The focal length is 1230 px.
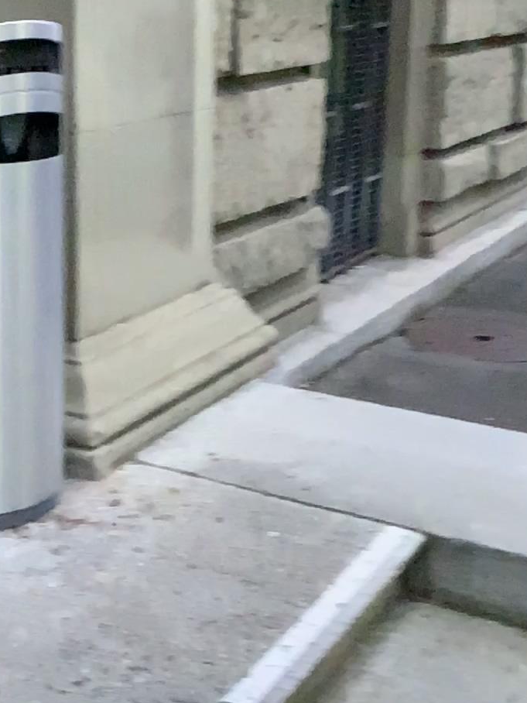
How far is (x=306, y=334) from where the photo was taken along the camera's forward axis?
198 inches

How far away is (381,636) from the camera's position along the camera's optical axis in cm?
256

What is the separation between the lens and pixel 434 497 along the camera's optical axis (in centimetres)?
283

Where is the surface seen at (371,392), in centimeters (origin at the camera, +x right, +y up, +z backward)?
(40, -15, -467)

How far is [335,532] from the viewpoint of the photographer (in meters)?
2.69

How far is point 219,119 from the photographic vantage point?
159 inches

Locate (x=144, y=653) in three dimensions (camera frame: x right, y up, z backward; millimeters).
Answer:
(-207, -519, -2182)

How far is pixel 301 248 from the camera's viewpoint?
485 centimetres

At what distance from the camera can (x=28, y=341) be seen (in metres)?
2.54

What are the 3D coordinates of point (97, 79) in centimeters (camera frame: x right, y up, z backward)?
(-38, 63, -281)

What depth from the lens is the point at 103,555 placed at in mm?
2530

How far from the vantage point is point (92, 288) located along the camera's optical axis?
2905 mm
